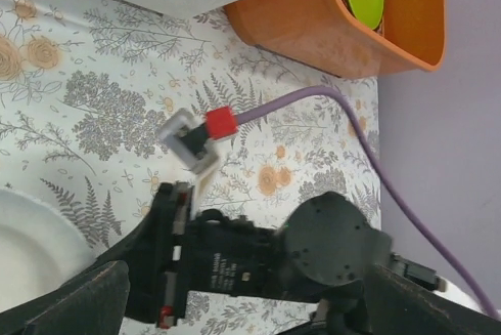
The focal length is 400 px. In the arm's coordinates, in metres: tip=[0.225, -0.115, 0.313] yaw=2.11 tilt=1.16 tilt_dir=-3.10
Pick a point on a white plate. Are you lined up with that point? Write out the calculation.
White plate: pixel (3, 249)
Spot straight below the gripper: (22, 257)
Gap right in the image: about -0.012 m
Gap up in the image: about 0.006 m
Image right, in the arm's axes = (cos(yaw), sin(yaw)) = (cos(2.11), sin(2.11)) = (-0.513, 0.858)
Image up, in the arm's axes = (-sin(yaw), cos(yaw)) = (-0.858, -0.513)
Move = gap right * image right + gap up * image up = -0.012 * (-0.513, 0.858) + 0.006 * (-0.858, -0.513) = (0.001, -0.013) m
New position = tip + move = (0.225, -0.115) + (0.001, -0.013) = (0.226, -0.128) m
Distance to move = sqrt(0.001^2 + (-0.013)^2) = 0.013 m
Lined up (within 0.02 m)? 0.013 < 0.02, so yes
